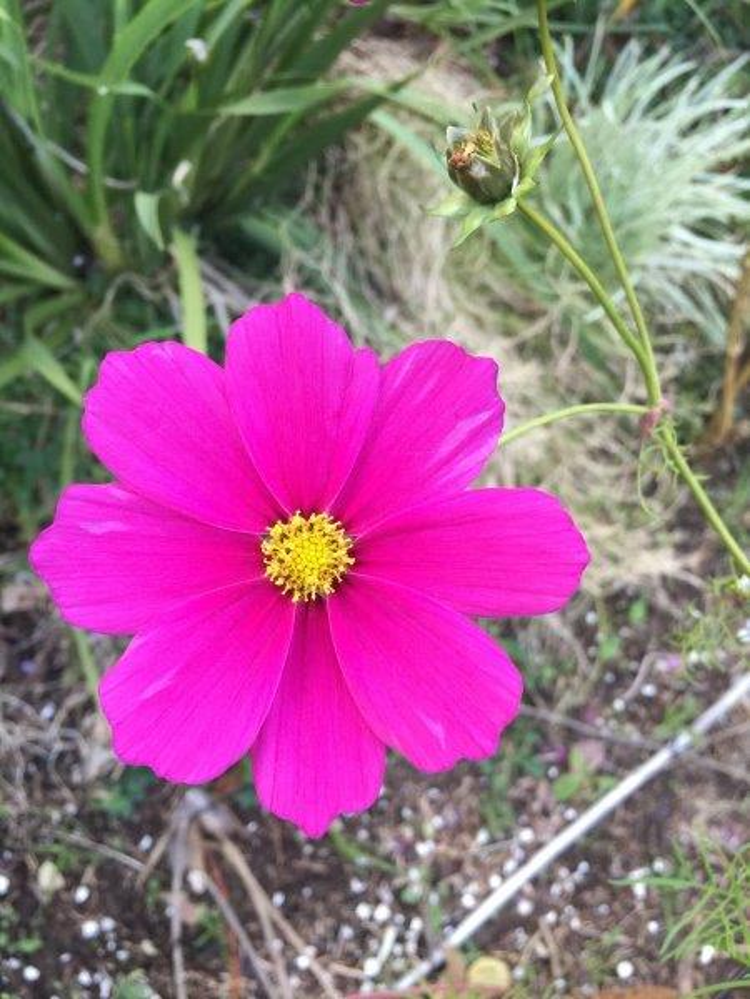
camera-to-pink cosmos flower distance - 10.7 inches.
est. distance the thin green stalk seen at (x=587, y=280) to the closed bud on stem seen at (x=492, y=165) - 0.9 inches.
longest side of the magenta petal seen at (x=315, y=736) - 1.3 inches.
